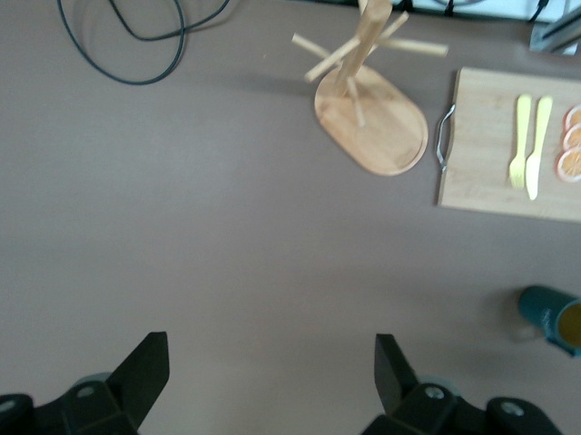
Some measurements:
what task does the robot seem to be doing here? Unclear, but it may be about to hang the mug on the wooden peg stand.
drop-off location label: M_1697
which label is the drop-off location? M_1697
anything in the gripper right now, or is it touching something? No, nothing
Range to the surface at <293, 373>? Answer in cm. Roughly 65.7 centimeters from the viewpoint.
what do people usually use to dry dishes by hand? A dish towel
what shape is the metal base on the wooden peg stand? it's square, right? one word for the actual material Wood
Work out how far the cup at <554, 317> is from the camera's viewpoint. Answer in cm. Approximately 56.6 centimeters.
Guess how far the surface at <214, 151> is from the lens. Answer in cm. I'd estimate 62.2 centimeters.
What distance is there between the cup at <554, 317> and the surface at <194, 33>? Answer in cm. roughly 76.6 centimeters
